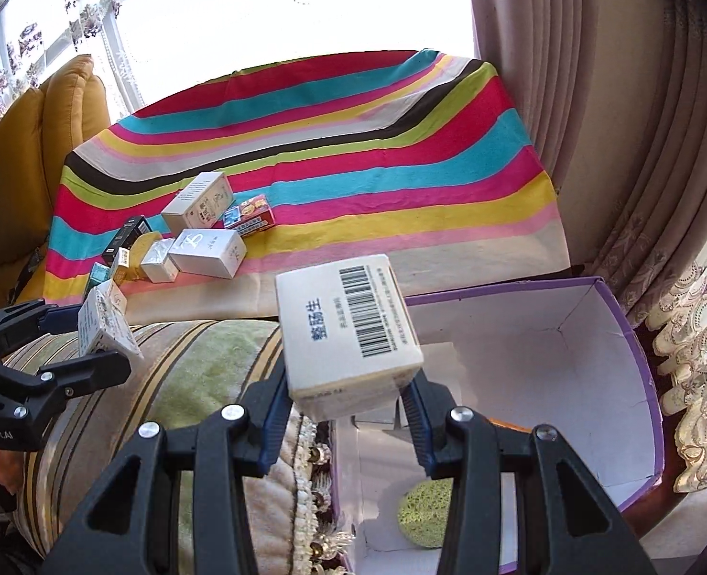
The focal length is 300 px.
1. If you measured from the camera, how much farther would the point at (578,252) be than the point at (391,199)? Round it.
approximately 47 centimetres
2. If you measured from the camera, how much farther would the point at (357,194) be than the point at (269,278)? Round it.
approximately 8 centimetres
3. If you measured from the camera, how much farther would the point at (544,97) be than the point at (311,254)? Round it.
approximately 6 centimetres
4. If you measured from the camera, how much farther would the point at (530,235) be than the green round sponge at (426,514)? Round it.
approximately 8 centimetres
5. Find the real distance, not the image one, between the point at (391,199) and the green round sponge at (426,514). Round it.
approximately 36 centimetres
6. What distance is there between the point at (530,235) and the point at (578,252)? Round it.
approximately 80 centimetres
